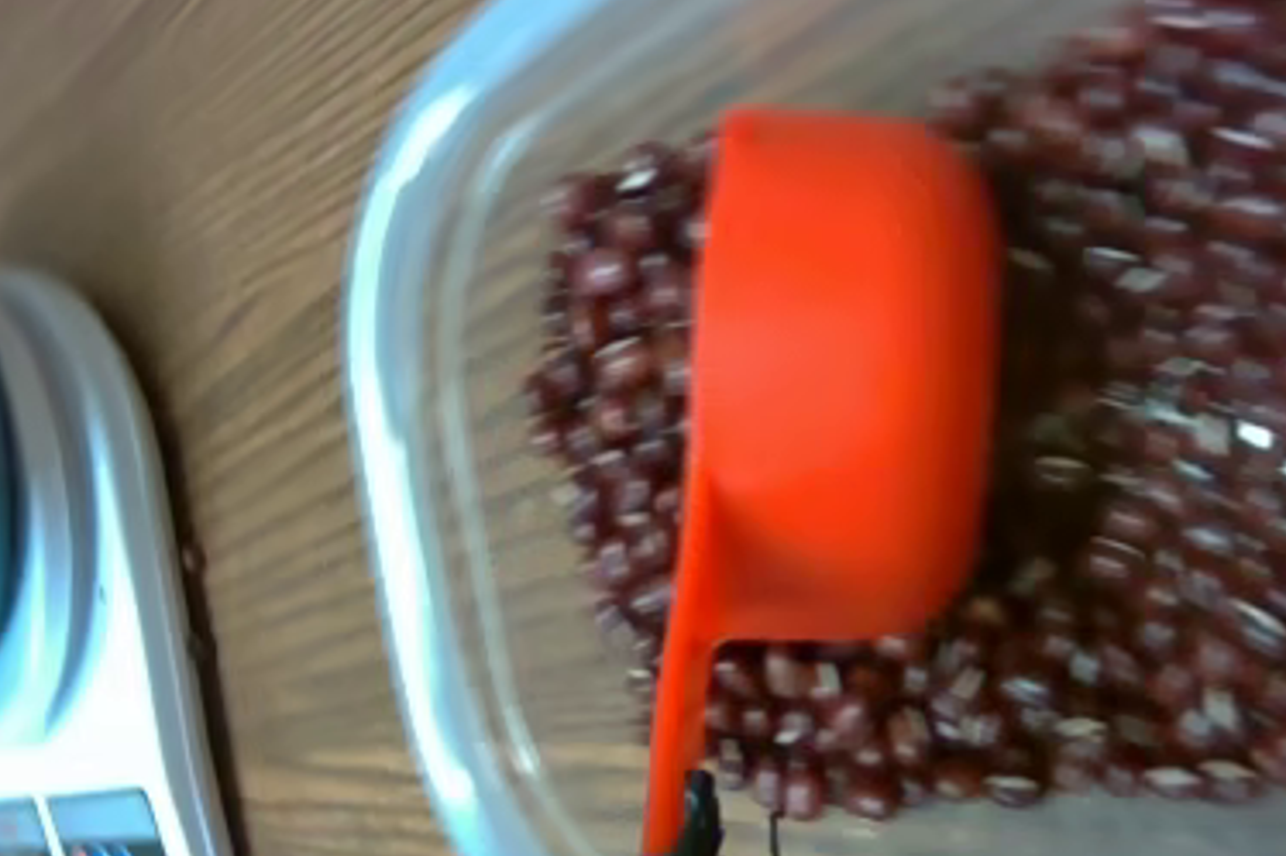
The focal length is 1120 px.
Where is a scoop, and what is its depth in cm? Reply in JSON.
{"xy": [847, 345], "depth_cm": 11.2}
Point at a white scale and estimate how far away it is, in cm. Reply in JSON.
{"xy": [67, 730], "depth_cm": 32.0}
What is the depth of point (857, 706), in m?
0.147
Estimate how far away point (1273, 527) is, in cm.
12.3
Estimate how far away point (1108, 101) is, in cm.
12.4
